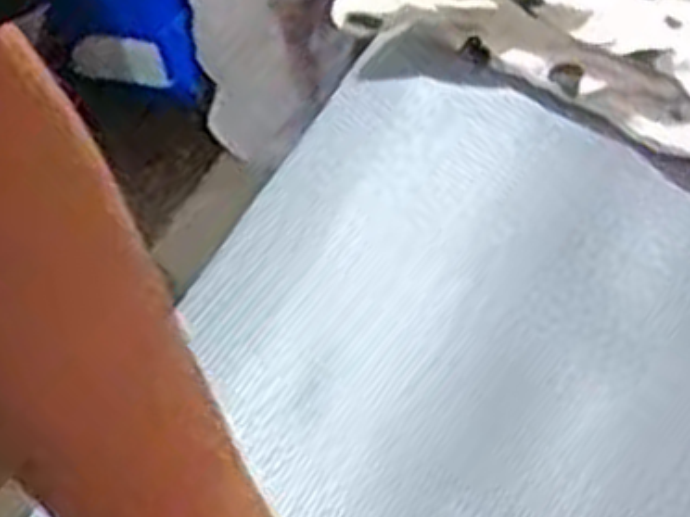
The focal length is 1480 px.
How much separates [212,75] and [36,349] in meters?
1.05

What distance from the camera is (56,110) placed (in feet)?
1.36

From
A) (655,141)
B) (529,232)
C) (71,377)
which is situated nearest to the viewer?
(71,377)

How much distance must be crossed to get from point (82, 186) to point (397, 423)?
620mm

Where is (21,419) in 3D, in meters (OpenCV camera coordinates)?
(-0.091, 0.045, 0.431)

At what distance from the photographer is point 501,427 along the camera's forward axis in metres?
0.96

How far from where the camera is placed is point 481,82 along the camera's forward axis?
0.92m

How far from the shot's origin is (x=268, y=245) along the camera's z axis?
1.05m

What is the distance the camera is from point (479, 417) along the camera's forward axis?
972 mm

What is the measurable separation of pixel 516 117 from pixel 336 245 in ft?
0.58

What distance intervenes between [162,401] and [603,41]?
1.613 ft

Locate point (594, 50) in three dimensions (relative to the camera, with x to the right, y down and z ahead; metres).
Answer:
(0.145, -0.121, 0.851)

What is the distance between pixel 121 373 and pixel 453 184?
1.806 feet

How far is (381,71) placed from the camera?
96.7cm

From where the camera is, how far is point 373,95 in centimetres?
97.6

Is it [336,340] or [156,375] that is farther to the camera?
[336,340]

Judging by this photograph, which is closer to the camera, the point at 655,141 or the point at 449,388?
the point at 655,141

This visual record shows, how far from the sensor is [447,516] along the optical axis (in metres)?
0.99

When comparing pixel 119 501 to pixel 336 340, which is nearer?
pixel 119 501

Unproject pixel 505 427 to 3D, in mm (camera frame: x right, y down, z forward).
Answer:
(104, 109, 958)

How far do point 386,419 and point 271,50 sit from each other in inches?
18.56

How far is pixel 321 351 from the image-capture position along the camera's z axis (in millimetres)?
1041

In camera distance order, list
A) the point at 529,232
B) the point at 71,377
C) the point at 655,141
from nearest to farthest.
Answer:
1. the point at 71,377
2. the point at 655,141
3. the point at 529,232
